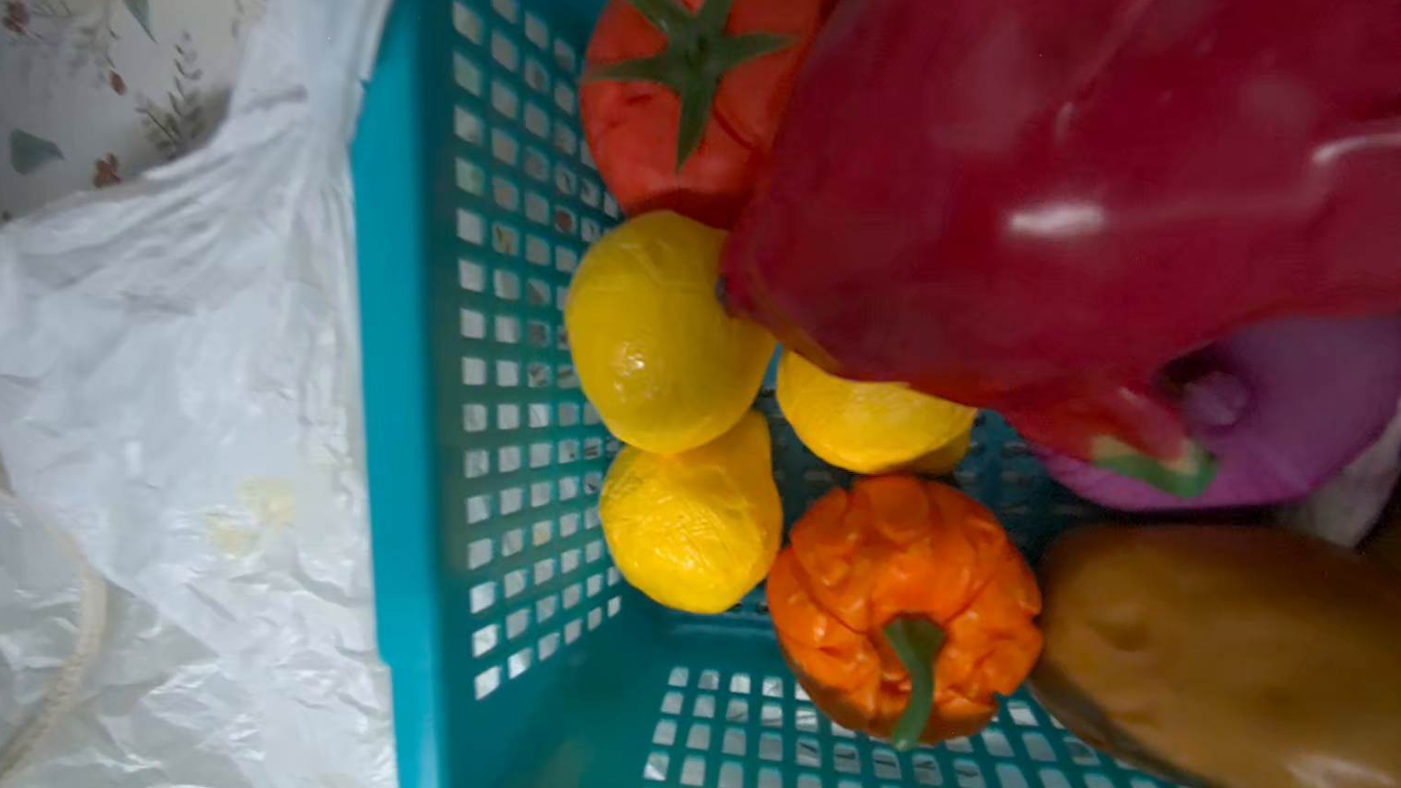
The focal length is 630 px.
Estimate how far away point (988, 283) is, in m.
0.091
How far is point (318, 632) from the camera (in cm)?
19.1
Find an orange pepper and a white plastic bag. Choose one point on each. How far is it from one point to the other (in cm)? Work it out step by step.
Orange pepper: at (899, 596), depth ≈ 15.7 cm
White plastic bag: at (165, 374), depth ≈ 16.3 cm
Gap across the image ≈ 19.6 cm
Depth gap = 16.3 − 15.7 = 0.6 cm
Total distance = √(gap across the image² + depth gap²) = √(19.6² + 0.6²) = 19.6 cm
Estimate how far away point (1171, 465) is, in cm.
11.2
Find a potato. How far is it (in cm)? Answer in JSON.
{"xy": [1285, 684], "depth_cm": 12.7}
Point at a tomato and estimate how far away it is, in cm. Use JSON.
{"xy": [678, 103], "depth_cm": 15.4}
